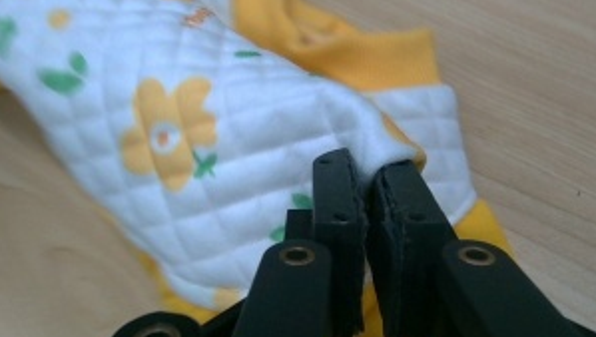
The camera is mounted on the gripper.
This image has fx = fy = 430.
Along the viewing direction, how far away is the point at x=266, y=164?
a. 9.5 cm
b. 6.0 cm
a
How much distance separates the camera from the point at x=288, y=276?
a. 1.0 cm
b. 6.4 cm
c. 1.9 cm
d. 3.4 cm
b
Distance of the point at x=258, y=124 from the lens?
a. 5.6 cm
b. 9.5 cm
b
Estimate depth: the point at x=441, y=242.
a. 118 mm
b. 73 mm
b
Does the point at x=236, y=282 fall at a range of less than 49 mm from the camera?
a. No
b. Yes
a
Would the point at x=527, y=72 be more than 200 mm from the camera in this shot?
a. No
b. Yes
a
